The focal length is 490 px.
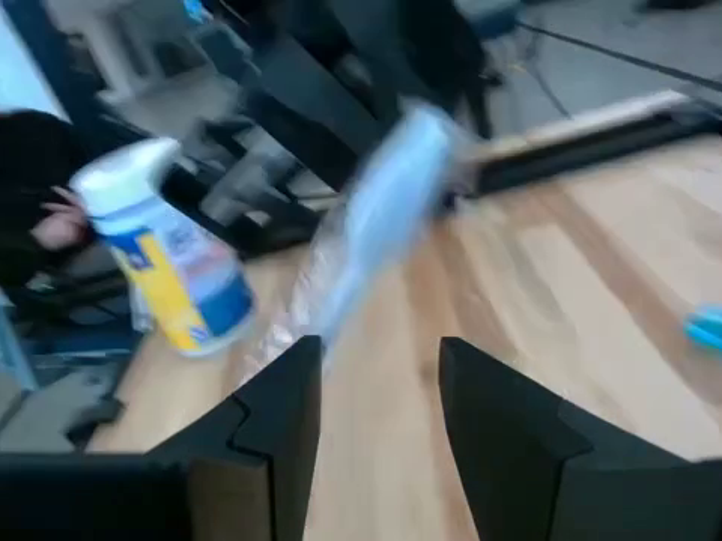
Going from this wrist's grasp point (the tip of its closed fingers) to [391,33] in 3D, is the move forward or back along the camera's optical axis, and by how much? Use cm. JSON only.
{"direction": "forward", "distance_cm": 3.6}

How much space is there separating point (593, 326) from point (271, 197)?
30.7cm

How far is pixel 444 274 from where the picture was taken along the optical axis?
1.730ft

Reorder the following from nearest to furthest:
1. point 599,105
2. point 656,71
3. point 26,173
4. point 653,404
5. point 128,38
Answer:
point 653,404, point 26,173, point 599,105, point 656,71, point 128,38

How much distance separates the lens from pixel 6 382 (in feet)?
7.098

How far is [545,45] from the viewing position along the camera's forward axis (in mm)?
4570

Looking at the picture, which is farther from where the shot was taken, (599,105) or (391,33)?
(599,105)

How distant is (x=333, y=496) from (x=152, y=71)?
5.351 meters

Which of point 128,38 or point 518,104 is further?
point 128,38

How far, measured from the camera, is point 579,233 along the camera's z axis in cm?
51.9

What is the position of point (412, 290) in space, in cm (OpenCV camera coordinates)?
(5.3, 2.1, 51.7)

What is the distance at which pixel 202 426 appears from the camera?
0.064 metres

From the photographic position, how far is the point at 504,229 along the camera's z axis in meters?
0.568

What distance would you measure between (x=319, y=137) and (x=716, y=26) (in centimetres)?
472.0

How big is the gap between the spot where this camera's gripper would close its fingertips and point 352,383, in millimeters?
329

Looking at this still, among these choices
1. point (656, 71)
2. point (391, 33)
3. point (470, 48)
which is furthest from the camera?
point (656, 71)

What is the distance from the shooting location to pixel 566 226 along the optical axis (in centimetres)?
54.0

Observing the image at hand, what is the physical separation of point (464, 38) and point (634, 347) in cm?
30.3

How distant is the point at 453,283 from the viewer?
51.0 centimetres

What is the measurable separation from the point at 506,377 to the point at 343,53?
0.451ft

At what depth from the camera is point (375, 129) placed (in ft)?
0.468

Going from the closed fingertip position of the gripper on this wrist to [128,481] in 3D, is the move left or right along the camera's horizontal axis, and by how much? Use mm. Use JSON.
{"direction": "left", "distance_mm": 21}

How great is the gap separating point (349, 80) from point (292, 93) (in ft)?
0.082

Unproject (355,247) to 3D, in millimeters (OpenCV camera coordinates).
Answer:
(-1, -5, 104)

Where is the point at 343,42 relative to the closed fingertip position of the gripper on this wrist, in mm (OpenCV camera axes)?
(-11, -101, 66)

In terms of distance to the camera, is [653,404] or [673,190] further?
[673,190]

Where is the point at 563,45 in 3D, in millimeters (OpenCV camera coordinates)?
(1776, -1983, 4400)
